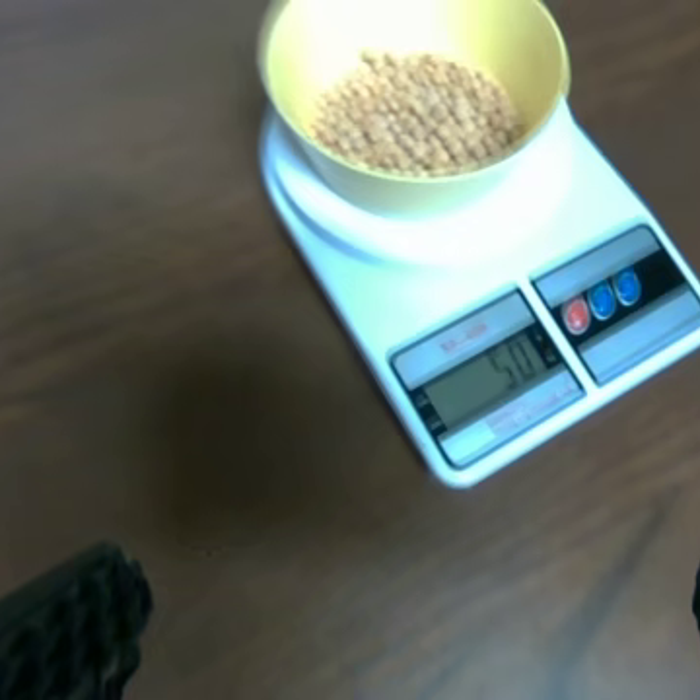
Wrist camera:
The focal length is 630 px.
Question: where's the smooth pale-yellow round bowl near x=496, y=35 from the tool tip, lateral vertical and depth
Report lengths in meters.
Answer: Right by 0.03 metres / up by 0.08 metres / forward by 0.24 metres

Question: Is the arm lined up on the white scale near x=522, y=302, give or take 0.04 metres?
Answer: No

